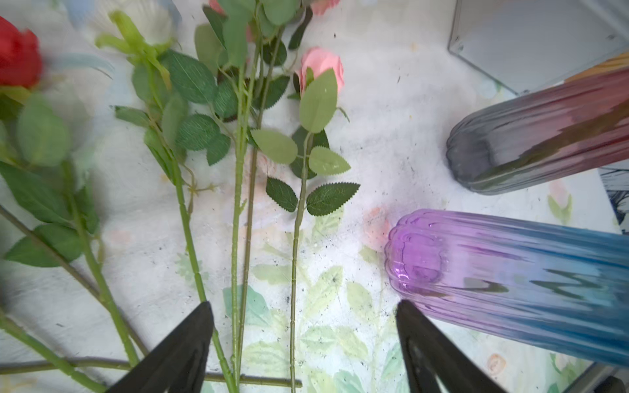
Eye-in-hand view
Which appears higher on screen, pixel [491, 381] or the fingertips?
the fingertips
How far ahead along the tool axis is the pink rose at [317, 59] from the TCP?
19 centimetres
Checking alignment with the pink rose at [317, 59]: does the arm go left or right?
right
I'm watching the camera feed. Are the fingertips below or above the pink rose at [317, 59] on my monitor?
below
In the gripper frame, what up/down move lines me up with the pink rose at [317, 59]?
10 centimetres up
